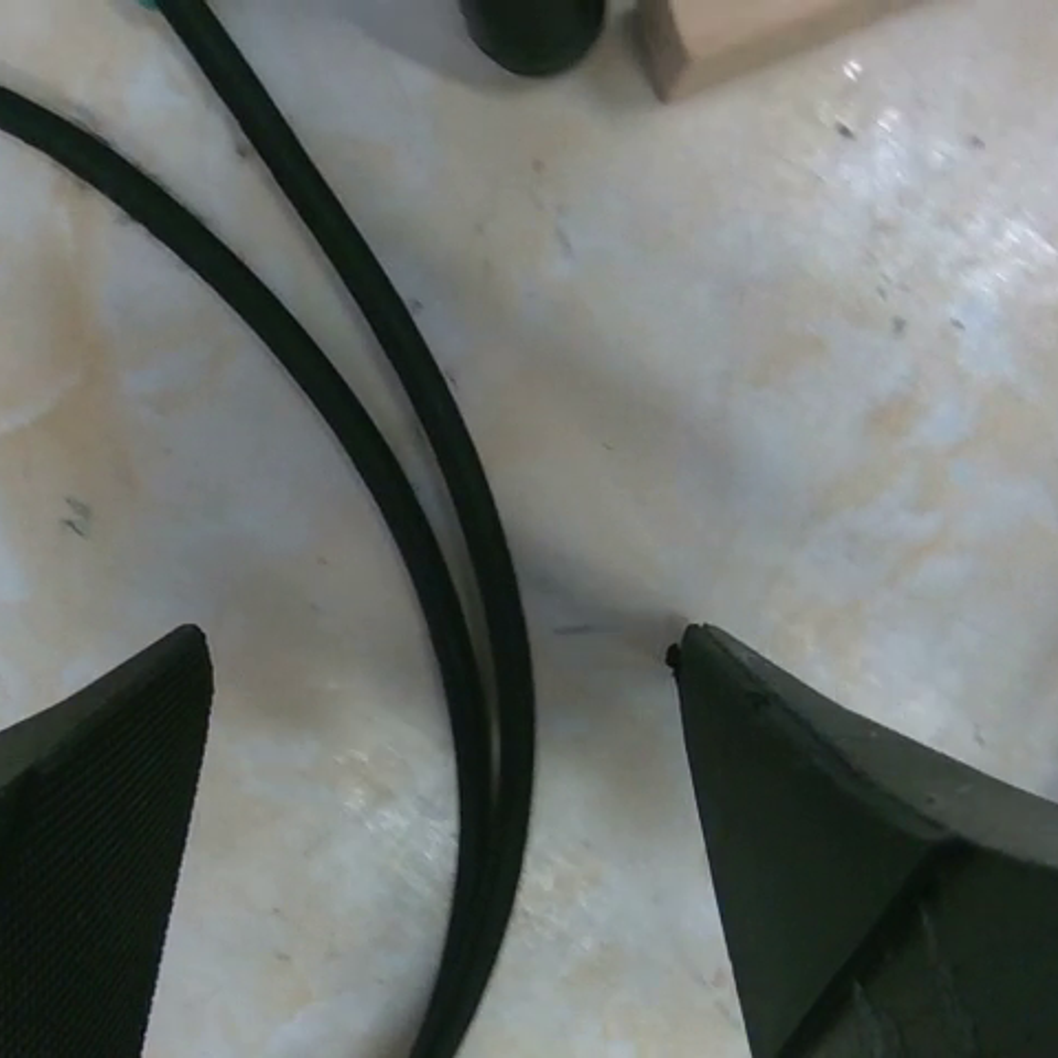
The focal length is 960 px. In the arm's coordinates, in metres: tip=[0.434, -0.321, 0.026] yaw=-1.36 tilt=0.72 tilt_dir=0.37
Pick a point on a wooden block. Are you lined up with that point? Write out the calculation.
Wooden block: pixel (713, 54)
Spot straight below the gripper: (447, 648)
Gap right in the picture ≈ 0.035 m
Gap up in the picture ≈ 0.081 m
Picture right, in the arm's axes = (cos(yaw), sin(yaw)) = (cos(-1.36), sin(-1.36)) = (0.209, -0.978)
Picture up, in the arm's axes = (-sin(yaw), cos(yaw)) = (0.978, 0.209)
Move = gap right × picture right + gap up × picture up = 0.035 × (0.209, -0.978) + 0.081 × (0.978, 0.209) = (0.087, -0.017) m
New position = tip + move = (0.434, -0.321) + (0.087, -0.017) = (0.521, -0.338) m
Length of the move = √(0.087² + (-0.017)²) = 0.089 m
Lined up (within 0.02 m)? 0.089 ≥ 0.02, so no
